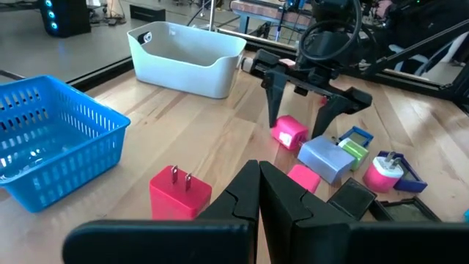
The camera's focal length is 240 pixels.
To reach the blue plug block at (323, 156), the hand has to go right.
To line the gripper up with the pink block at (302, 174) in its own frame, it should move 60 millimetres right and 71 millimetres down.
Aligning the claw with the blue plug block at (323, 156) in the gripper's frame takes 98 millimetres right and 71 millimetres down.
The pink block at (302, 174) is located 157 millimetres from the end effector's fingertips.
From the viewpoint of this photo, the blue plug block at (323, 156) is 294 millimetres away.
